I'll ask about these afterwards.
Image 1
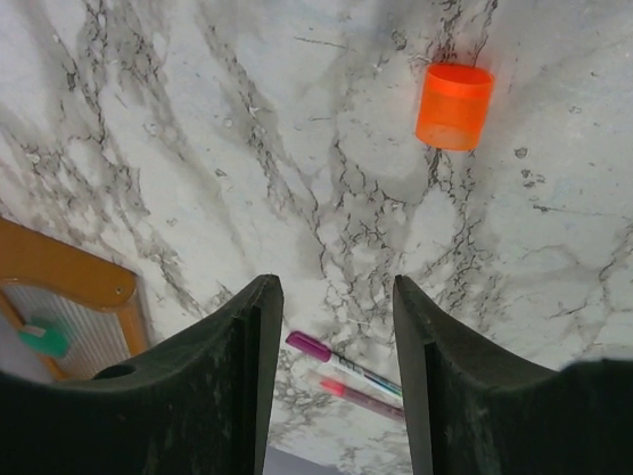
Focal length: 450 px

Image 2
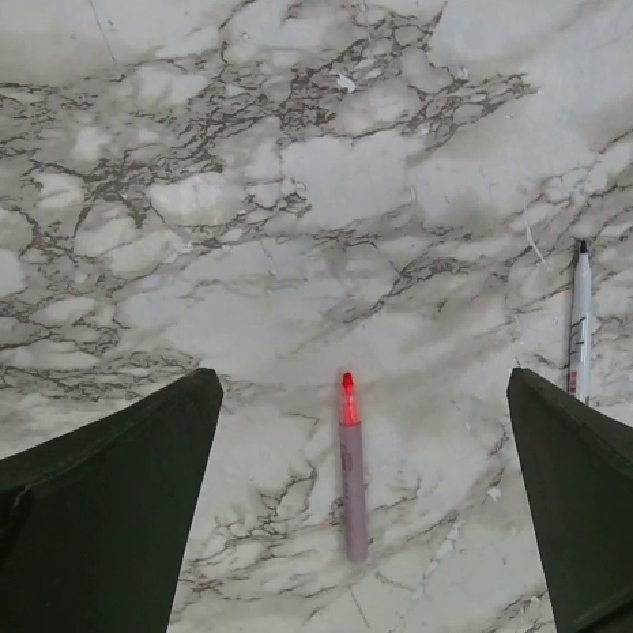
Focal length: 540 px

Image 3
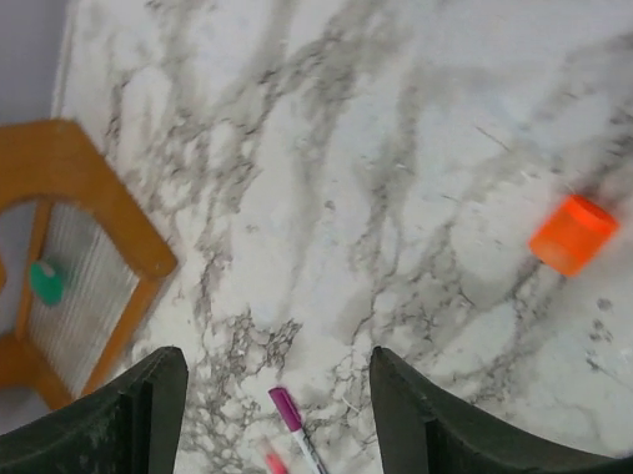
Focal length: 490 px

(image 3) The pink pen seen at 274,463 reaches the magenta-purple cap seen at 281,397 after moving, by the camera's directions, 8 millimeters right, 76 millimeters up and 53 millimeters back.
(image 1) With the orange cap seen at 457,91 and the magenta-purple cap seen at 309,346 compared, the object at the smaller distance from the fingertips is the orange cap.
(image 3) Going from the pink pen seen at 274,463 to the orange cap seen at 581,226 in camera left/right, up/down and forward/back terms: 148 millimeters right, 194 millimeters up and 261 millimeters back.
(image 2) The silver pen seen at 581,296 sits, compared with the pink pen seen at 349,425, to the right in the photo.
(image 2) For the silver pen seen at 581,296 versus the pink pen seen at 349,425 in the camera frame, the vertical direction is up.
